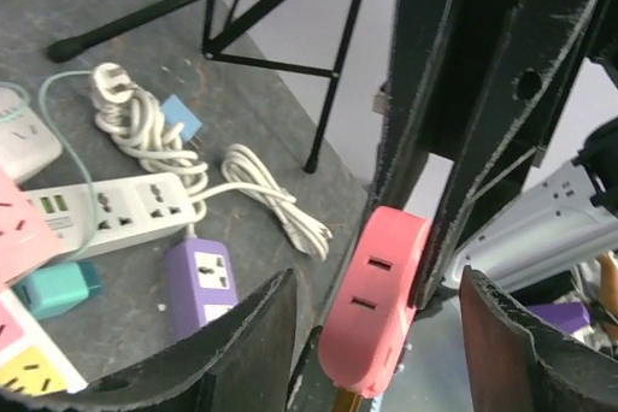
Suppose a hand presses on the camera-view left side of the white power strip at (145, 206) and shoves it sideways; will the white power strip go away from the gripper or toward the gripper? toward the gripper
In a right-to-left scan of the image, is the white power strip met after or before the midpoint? after
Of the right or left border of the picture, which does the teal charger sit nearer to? left
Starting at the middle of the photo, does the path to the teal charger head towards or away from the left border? towards
